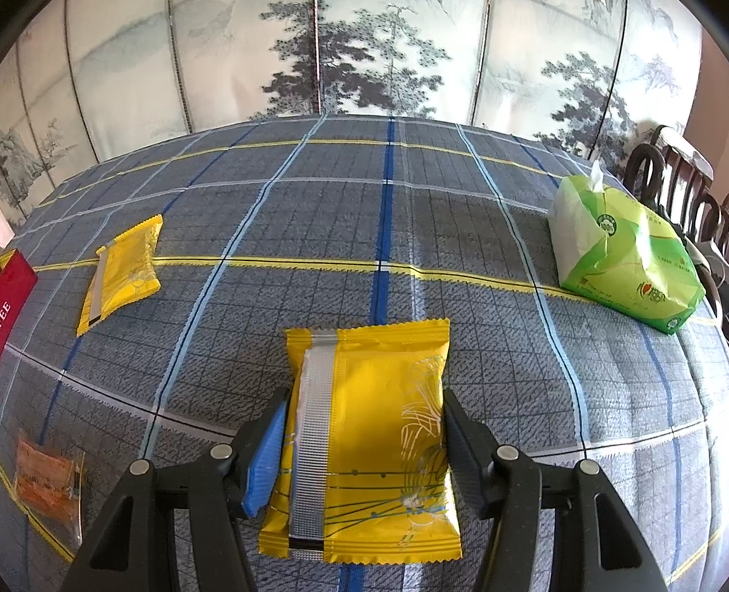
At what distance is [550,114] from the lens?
2.340 ft

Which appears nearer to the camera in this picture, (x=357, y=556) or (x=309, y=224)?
(x=357, y=556)

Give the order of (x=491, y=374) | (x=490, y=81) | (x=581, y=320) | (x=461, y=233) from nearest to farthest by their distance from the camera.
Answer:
(x=491, y=374) → (x=581, y=320) → (x=461, y=233) → (x=490, y=81)

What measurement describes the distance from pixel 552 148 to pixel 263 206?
485 mm

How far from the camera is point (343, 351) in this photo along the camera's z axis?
0.113 m

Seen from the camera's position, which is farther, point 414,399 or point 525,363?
point 525,363

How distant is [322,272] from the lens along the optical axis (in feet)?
0.565

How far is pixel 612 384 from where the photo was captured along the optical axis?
0.121 meters

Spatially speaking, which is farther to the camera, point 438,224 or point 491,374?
point 438,224

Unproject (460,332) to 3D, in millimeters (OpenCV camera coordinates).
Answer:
(49, 18, 145)

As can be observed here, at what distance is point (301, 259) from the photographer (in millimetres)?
180

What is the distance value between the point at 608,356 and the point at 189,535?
0.242 metres

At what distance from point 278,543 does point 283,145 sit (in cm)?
36.8

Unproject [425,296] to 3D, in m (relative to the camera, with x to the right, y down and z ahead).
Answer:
(0.034, 0.000, 0.161)

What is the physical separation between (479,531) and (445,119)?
1017 mm

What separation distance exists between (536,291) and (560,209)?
78mm

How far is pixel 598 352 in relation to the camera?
0.447ft

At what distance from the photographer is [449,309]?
15.5 cm

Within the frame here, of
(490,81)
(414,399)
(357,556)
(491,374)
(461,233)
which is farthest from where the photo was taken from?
(490,81)

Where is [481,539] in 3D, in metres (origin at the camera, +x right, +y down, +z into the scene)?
(0.046, 0.094, 0.079)

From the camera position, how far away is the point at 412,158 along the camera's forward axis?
28.7 cm

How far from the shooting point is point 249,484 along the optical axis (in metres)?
0.060

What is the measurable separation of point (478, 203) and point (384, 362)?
0.603ft
